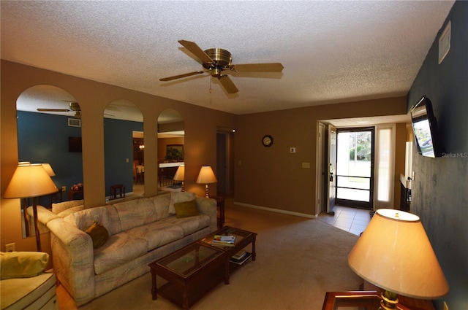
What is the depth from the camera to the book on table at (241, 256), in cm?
279.4
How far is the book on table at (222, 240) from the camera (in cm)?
269.3
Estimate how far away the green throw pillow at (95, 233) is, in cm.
242.0
